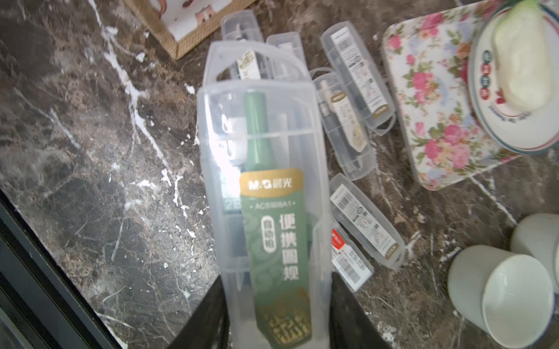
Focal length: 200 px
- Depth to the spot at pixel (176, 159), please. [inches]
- 9.1in
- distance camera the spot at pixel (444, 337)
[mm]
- 286mm
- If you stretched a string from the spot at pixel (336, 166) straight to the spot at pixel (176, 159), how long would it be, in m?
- 0.199m
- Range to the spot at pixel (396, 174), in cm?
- 27.4cm
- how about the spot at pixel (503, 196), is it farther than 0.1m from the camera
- Yes
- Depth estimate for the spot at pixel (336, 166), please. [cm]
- 26.1cm
